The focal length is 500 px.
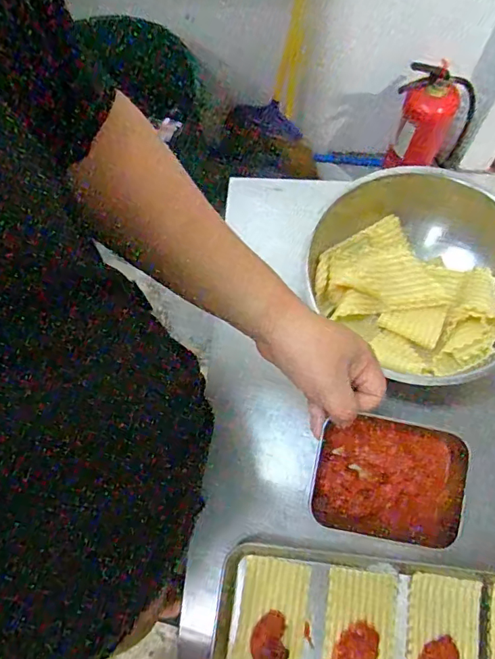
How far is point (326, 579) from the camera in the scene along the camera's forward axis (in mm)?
521

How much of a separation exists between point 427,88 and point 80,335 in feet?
3.308

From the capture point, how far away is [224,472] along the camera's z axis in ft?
1.849

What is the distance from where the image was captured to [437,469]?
1.413 feet

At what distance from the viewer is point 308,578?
523 mm

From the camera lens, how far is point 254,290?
39.5 centimetres

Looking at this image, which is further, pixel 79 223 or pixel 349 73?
pixel 349 73

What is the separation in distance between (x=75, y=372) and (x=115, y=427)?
0.057 meters

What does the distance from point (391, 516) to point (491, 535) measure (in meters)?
0.190

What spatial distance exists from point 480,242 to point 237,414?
35.4cm

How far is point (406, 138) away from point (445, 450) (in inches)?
40.18

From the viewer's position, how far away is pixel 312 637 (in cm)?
50.2

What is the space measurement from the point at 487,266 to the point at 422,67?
63.4cm

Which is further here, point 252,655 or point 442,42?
point 442,42

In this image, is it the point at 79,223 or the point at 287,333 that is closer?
the point at 79,223

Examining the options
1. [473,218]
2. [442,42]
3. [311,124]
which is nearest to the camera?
[473,218]

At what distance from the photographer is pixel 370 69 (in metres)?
1.155

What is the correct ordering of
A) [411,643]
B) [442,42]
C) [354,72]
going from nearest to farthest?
[411,643] < [442,42] < [354,72]

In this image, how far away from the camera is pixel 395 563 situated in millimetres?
518

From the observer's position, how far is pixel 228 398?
57.8 cm

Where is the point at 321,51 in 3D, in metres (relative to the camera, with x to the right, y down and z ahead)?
(0.179, -0.665, 1.227)

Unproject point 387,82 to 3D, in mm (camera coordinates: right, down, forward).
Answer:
(320, -560, 1155)

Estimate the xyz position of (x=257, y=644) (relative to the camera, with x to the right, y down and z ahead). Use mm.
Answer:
(11, 333, 503)
